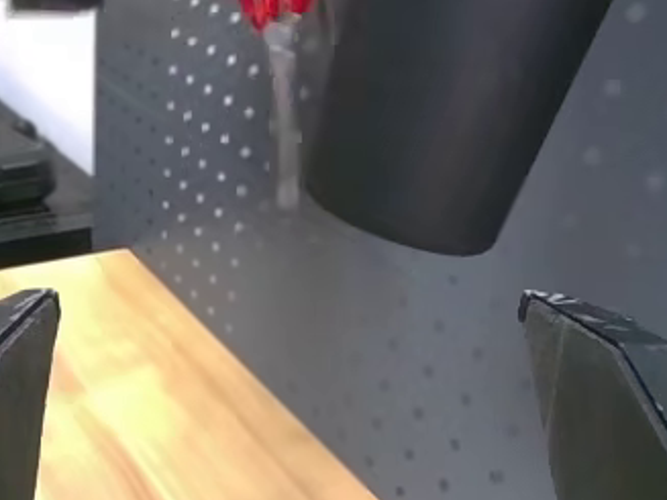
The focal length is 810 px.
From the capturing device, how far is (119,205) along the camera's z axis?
0.64m

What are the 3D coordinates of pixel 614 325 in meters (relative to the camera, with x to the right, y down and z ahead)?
(0.037, 0.010, 0.111)

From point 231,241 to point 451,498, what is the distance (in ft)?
0.69

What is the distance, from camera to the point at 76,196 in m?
0.99

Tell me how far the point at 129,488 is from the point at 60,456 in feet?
0.15

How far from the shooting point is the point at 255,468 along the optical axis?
0.43 m

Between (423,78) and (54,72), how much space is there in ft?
3.21

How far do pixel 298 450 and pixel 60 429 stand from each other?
5.29 inches

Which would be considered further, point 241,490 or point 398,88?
point 241,490

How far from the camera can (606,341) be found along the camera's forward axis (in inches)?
4.24

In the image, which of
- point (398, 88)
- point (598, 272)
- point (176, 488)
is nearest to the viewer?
point (398, 88)

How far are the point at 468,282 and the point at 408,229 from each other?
0.450 feet

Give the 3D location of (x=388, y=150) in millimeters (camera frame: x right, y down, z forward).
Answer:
(14, -27, 221)

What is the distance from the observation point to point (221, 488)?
1.355 ft

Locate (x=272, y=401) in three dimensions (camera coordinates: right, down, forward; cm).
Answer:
(-3.7, 9.2, 48.8)

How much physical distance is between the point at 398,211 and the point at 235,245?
289 millimetres

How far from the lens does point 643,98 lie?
0.28m

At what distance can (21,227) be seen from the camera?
896mm

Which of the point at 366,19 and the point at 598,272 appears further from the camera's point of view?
the point at 598,272

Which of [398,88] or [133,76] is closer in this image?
[398,88]

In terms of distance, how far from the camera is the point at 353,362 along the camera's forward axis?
1.395 ft

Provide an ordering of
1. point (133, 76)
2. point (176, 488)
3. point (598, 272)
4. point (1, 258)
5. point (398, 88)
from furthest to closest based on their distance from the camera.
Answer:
point (1, 258)
point (133, 76)
point (176, 488)
point (598, 272)
point (398, 88)

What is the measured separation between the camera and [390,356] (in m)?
0.40
